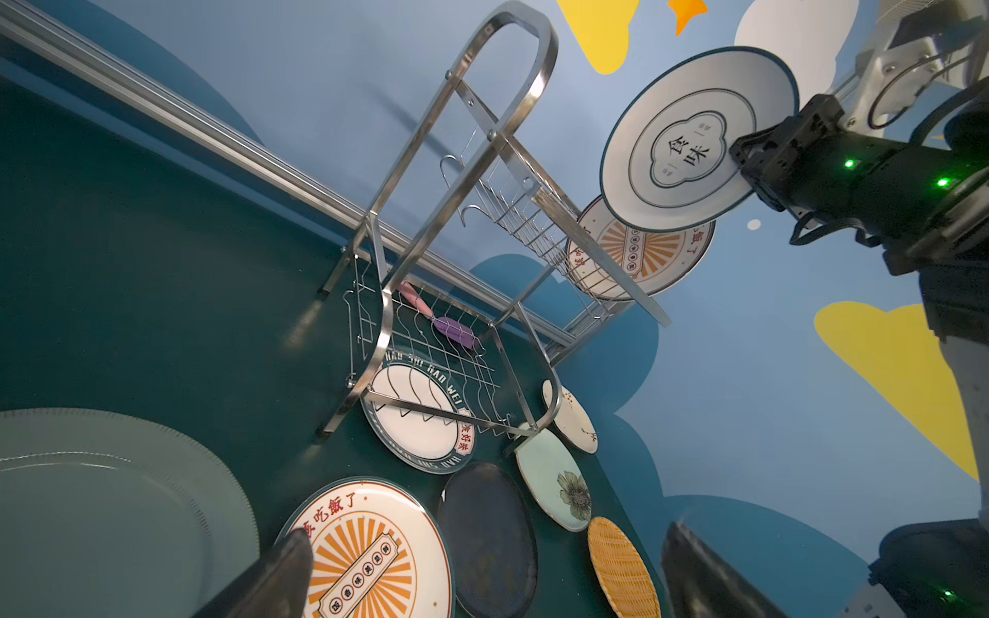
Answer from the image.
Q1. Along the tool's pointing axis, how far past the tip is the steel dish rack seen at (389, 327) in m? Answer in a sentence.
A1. The remaining forward travel before the fingers are even with the steel dish rack is 0.250 meters.

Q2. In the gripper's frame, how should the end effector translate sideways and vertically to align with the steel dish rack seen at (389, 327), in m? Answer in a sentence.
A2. The sideways and vertical offset from the gripper's axis to the steel dish rack seen at (389, 327) is 0.091 meters to the left and 0.052 meters down.

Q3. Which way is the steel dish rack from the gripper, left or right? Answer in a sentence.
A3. From the hand's current position, the steel dish rack is to the left.

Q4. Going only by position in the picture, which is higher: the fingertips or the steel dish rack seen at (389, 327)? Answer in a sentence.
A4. In the picture, the steel dish rack seen at (389, 327) appears higher than the fingertips.

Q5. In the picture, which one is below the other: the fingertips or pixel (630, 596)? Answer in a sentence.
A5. Pixel (630, 596) appears below the fingertips in the picture.

